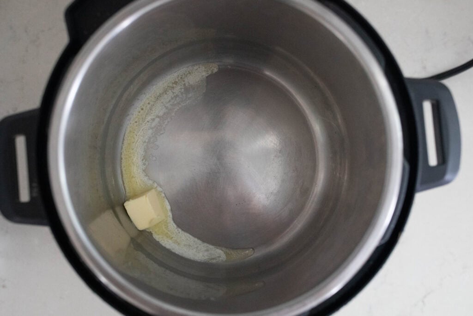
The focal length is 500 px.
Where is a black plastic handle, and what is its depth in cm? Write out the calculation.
Position in the image: (440, 133)
Endpoints: (431, 80), (441, 184)
Size in pixels = √((441 − 431)² + (184 − 80)²) = 104 px
Actual size ≈ 7.8 cm
Distance = focal length × actual size ÷ size in pixels = 500 × 7.8 ÷ 104 = 37.5 cm
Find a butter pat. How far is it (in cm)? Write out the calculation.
Position in the image: (146, 209)
Endpoints: (131, 218), (163, 199)
Size in pixels = √((163 − 131)² + (218 − 199)²) = 37 px
Actual size ≈ 3.3 cm
Distance = focal length × actual size ÷ size in pixels = 500 × 3.3 ÷ 37 = 44.6 cm
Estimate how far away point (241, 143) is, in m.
0.480
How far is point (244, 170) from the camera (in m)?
0.478
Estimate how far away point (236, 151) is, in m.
0.479
